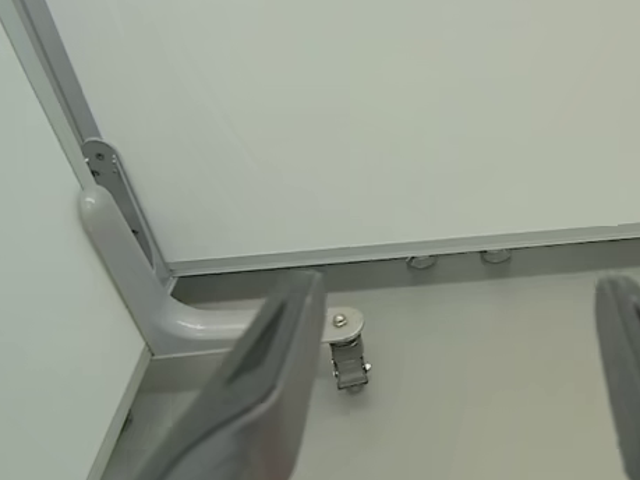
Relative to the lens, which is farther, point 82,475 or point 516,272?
point 516,272

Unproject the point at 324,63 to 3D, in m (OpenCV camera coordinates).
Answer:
(0.007, -0.162, 0.640)

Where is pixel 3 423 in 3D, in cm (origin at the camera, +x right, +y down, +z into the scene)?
(-20.7, 12.3, 49.1)

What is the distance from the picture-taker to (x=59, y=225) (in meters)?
0.576

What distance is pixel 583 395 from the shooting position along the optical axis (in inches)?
24.91

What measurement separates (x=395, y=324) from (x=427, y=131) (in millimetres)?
224

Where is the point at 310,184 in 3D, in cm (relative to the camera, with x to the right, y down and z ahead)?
(-0.7, -5.7, 71.9)

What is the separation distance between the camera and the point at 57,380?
552 millimetres

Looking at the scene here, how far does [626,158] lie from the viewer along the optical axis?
0.658m

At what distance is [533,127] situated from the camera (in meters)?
0.652

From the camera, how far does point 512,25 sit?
598 mm

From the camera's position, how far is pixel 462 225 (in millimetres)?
728

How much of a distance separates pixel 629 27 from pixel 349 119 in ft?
0.895

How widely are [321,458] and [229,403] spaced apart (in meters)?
0.595

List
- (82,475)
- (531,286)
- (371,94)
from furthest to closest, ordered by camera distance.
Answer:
(531,286)
(371,94)
(82,475)

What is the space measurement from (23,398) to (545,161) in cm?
49.9

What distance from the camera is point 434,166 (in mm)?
690

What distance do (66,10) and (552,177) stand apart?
1.567ft

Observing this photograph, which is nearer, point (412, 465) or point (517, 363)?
point (412, 465)

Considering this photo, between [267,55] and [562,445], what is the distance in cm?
44.6

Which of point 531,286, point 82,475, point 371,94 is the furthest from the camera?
point 531,286

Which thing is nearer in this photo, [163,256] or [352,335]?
[352,335]

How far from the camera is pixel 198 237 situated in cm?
77.3
